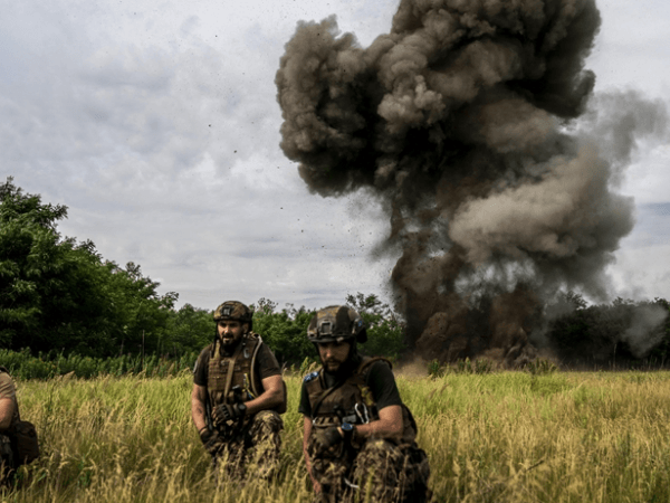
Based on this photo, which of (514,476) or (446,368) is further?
(446,368)

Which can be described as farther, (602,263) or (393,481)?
(602,263)

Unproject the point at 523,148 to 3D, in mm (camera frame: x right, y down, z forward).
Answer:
(10834, -5962, 33526)

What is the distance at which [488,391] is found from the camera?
10.5 metres

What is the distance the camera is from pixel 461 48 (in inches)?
1336

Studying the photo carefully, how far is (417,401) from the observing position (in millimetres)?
7926

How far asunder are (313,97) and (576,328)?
71.1 ft

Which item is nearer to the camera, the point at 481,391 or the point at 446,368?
the point at 481,391

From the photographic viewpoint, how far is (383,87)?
34.2 meters

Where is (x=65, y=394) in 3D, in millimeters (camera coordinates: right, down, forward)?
(-3560, 1879, 7393)

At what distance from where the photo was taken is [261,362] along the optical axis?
468cm

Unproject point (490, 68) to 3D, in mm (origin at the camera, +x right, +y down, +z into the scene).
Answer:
(8635, -10150, 32206)

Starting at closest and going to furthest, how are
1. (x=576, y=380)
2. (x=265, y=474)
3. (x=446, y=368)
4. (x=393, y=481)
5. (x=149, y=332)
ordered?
(x=393, y=481), (x=265, y=474), (x=576, y=380), (x=446, y=368), (x=149, y=332)

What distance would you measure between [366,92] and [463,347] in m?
16.2

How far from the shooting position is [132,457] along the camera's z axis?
4.92 m

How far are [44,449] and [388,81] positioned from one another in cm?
2993

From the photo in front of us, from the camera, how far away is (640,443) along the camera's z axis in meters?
5.80

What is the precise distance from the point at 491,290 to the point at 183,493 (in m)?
33.4

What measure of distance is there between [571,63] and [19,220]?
3256 centimetres

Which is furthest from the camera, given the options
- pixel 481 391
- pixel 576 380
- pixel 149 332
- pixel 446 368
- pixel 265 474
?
pixel 149 332

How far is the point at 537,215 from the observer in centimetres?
3019

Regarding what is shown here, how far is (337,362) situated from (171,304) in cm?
3576

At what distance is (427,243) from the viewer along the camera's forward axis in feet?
119
